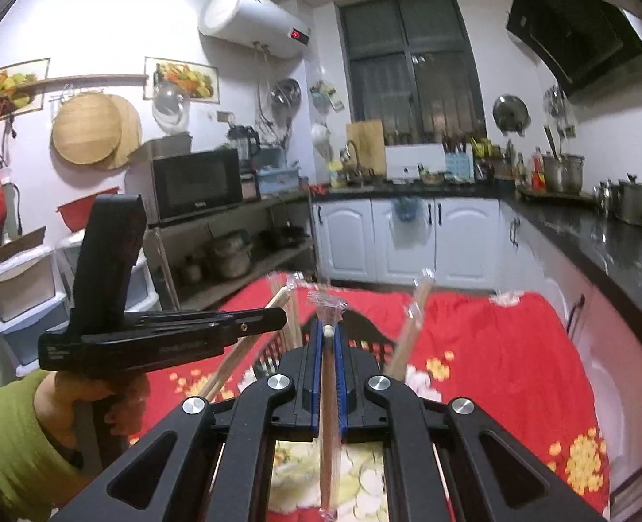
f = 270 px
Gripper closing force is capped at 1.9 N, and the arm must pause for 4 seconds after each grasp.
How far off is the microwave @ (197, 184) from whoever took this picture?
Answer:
approximately 1.01 m
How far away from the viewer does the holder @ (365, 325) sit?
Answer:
approximately 0.31 m
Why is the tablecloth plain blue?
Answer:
The tablecloth isn't plain blue; it is red with yellow and white flowers.
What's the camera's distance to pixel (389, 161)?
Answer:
approximately 2.09 m
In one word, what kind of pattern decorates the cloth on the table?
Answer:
Floral
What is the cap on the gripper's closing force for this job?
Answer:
The gripper's closing force is capped at 1.9 N.
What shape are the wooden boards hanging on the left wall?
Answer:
The wooden boards are round.
